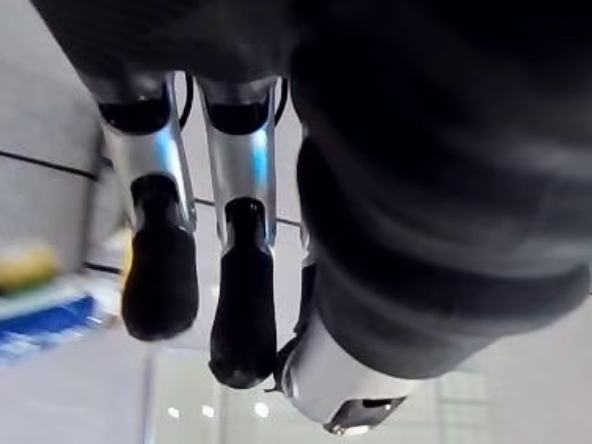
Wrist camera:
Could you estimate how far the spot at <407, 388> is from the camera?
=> Its depth is about 154 mm.
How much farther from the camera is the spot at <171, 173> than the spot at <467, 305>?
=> About 46 mm further away.
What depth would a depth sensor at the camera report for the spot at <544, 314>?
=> 92 mm or so.
